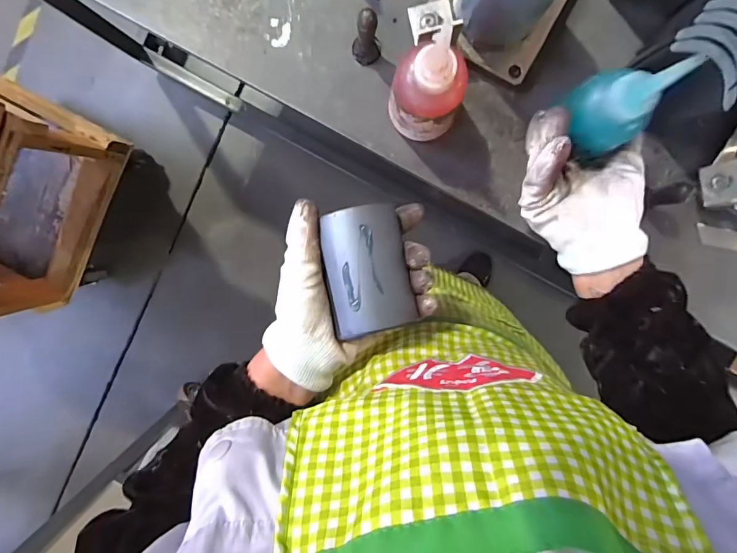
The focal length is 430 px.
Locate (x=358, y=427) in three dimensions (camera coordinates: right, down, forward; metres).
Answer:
(-0.006, 0.091, 0.258)

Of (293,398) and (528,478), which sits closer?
(528,478)

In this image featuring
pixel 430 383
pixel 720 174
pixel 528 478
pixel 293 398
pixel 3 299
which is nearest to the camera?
pixel 528 478

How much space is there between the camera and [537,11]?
1.125 feet

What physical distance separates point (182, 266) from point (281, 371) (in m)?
1.144

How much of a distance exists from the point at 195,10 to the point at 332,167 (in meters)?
0.841

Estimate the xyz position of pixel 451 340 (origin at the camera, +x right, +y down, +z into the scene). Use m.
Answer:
(0.072, 0.055, 0.370)

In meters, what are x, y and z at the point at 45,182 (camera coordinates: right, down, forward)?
(-0.893, -0.259, 1.177)

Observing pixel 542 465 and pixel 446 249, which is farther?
pixel 446 249

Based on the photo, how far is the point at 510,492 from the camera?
190mm

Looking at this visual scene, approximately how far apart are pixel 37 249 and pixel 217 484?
1331 mm

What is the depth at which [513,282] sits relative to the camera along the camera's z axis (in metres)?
1.192

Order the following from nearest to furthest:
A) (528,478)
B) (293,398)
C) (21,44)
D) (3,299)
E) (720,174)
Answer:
(528,478) < (293,398) < (720,174) < (3,299) < (21,44)

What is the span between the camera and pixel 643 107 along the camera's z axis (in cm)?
28.5

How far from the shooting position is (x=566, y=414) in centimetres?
24.4

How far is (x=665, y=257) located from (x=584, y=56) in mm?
207

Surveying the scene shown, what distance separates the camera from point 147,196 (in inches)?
49.89

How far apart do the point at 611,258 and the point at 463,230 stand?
0.914m

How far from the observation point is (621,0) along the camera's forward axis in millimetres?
382

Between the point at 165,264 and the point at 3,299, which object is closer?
the point at 3,299

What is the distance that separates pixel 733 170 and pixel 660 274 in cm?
14.9

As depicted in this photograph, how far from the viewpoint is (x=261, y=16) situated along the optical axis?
0.407 metres

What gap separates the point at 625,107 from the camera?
0.295m
